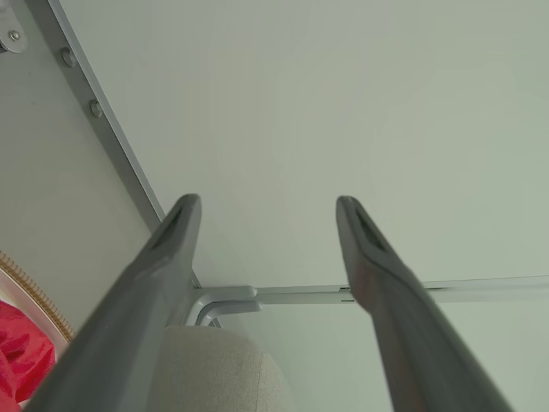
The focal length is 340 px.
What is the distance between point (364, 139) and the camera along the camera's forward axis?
613 mm

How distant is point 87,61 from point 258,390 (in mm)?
669

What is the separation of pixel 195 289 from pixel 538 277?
0.846 meters

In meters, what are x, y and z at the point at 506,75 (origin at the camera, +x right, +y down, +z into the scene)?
(0.354, -0.200, 0.503)

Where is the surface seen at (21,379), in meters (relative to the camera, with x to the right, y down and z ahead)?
(-0.295, 0.204, 0.375)

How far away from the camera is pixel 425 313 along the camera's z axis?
0.069 metres

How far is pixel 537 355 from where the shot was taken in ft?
3.166

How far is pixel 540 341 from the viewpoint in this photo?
919 mm

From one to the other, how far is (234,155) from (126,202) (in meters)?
0.312

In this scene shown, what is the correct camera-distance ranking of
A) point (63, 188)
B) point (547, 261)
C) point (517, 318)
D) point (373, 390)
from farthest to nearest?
1. point (373, 390)
2. point (517, 318)
3. point (547, 261)
4. point (63, 188)

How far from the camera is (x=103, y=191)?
71.3cm

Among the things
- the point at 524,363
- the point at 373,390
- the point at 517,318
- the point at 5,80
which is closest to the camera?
the point at 5,80

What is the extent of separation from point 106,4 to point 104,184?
364 millimetres

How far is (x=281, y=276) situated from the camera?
898 mm

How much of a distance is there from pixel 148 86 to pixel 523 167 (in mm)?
690

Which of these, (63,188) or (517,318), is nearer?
(63,188)

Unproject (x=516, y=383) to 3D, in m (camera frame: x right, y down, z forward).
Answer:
(0.759, 0.557, 1.078)

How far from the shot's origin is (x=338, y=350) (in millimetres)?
1103

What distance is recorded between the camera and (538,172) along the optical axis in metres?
0.601

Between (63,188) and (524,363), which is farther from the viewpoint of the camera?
(524,363)

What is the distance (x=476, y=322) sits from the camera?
90.9cm

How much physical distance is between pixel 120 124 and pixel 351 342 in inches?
35.53
